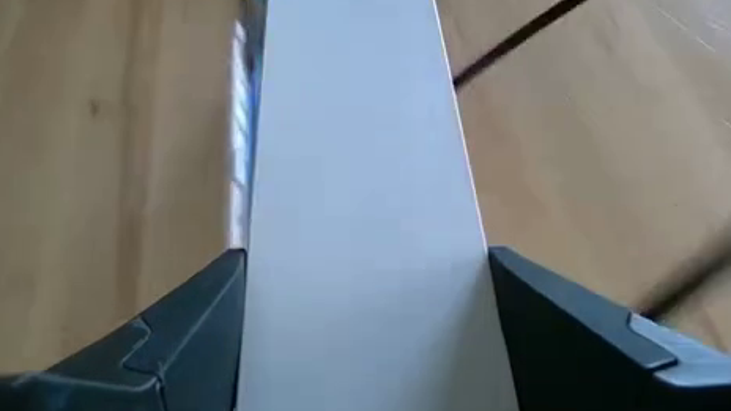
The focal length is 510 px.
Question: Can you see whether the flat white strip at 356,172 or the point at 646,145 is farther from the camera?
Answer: point at 646,145

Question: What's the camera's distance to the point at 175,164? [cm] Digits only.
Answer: 23.0

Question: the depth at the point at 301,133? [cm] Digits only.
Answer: 11.4

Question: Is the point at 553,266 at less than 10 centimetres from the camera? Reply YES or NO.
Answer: NO

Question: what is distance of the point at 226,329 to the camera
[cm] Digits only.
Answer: 8.0

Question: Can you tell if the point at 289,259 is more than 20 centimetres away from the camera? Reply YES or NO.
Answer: NO

